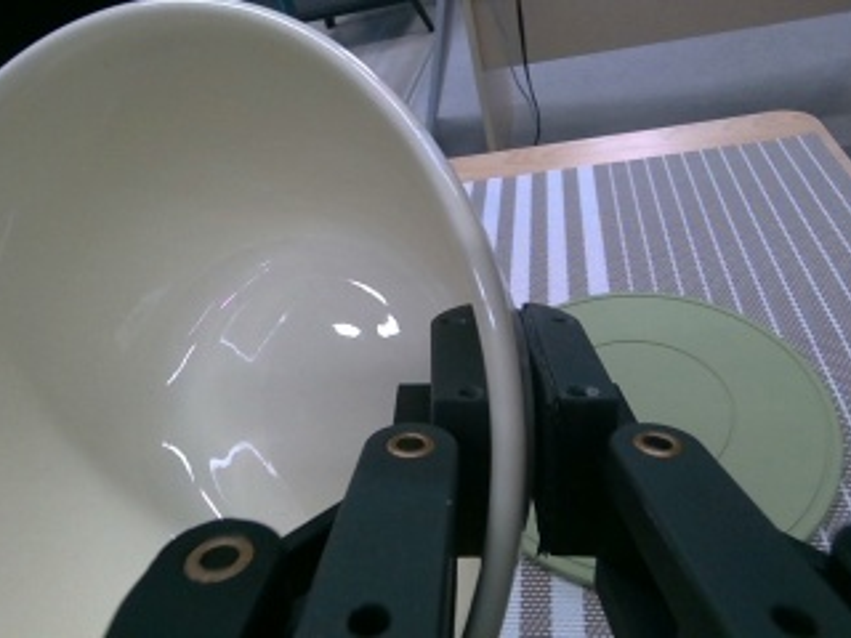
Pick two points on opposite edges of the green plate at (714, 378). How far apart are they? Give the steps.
Actual size ~ 13.9 cm
Edges: (601, 295), (839, 479)
Size in the image = sqrt((839 - 601)**2 + (479 - 295)**2) = 301 px
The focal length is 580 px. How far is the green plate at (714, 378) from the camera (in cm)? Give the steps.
Distance = focal length * actual size / size in the image = 580 * 13.9 / 301 = 26.8 cm
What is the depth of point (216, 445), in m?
0.169
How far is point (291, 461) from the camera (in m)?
0.164
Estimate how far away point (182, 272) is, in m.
0.170
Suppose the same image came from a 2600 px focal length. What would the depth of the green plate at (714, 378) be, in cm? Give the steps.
Distance = focal length * actual size / size in the image = 2600 * 13.9 / 301 = 120.1 cm
